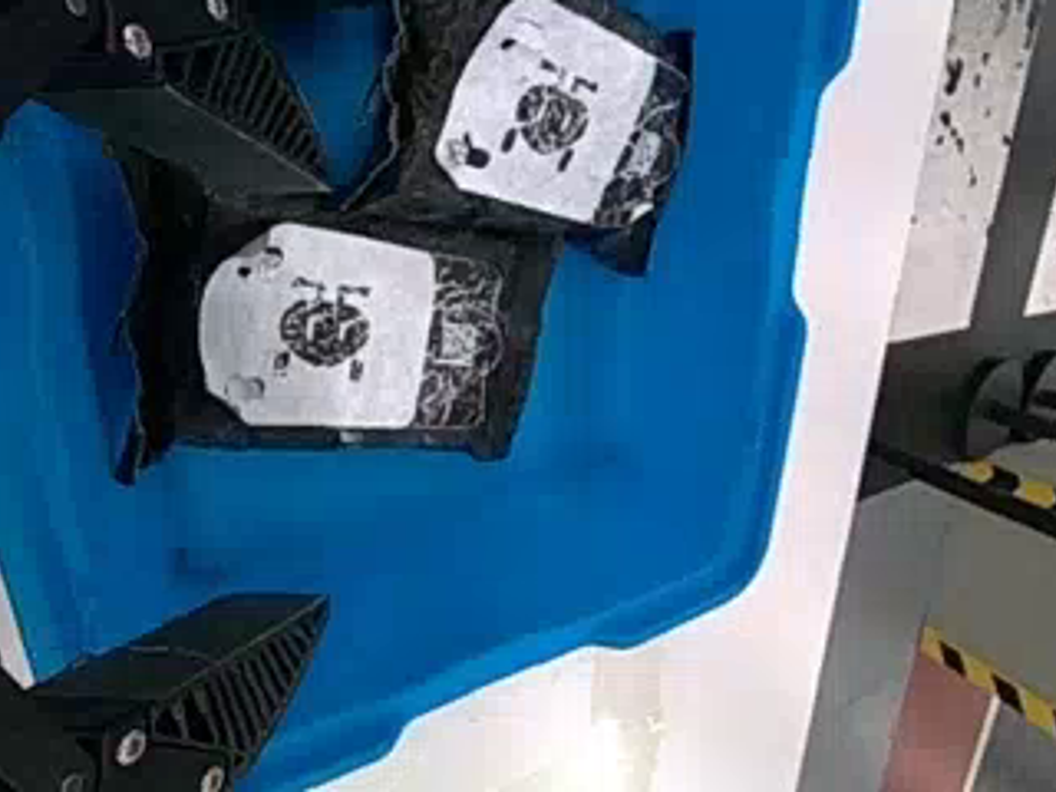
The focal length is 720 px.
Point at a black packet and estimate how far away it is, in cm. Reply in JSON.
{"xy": [262, 354], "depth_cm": 18.8}
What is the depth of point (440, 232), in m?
0.216
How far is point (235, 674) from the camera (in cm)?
13.4
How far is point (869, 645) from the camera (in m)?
2.303
